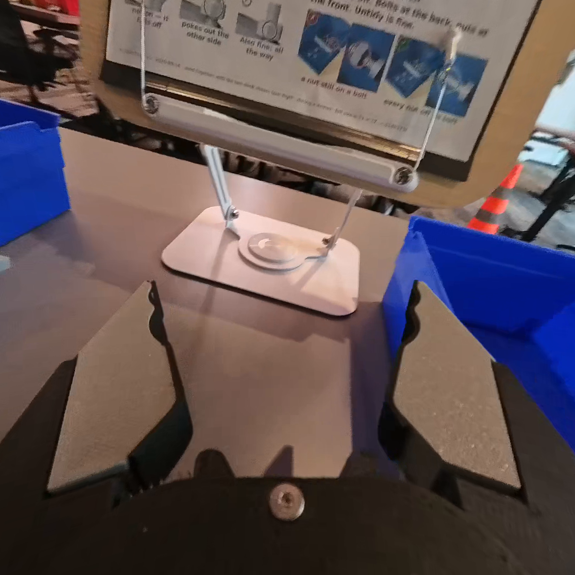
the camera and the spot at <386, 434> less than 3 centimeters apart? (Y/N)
N.

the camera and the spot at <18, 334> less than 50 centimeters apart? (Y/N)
Y.

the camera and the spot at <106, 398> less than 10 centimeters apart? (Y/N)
Y.

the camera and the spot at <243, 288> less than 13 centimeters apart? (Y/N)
N.

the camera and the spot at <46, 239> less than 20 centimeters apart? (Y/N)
N.

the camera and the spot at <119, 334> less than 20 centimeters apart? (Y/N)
Y.

